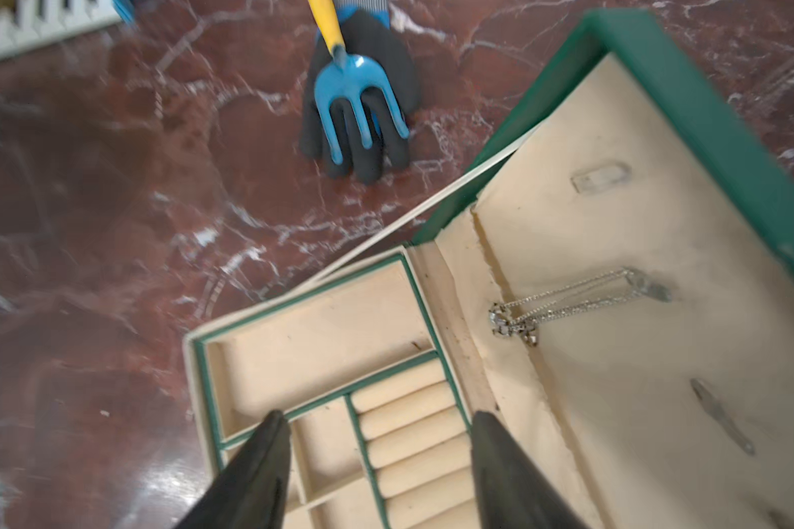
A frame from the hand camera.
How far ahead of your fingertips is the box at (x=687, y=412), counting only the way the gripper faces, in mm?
21
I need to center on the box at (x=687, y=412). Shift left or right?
right
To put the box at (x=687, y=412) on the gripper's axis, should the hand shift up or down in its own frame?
down
